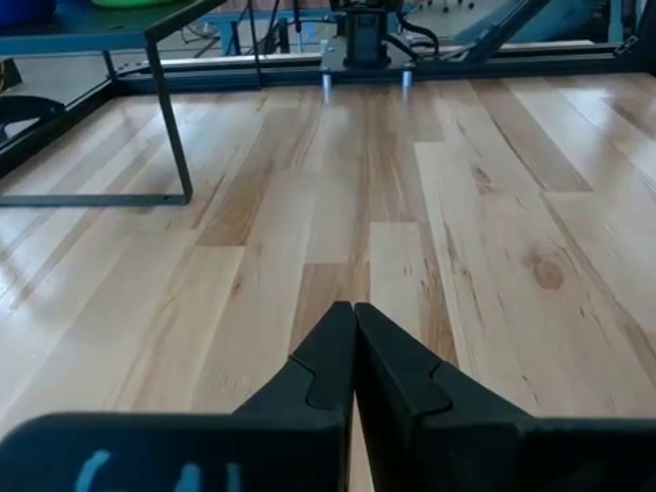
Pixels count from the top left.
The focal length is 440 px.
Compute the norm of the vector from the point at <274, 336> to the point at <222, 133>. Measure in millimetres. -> Approx. 317 millimeters
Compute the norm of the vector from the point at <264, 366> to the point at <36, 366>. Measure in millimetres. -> Approx. 127 millimeters
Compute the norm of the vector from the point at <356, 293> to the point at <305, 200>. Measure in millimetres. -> Approx. 120 millimeters
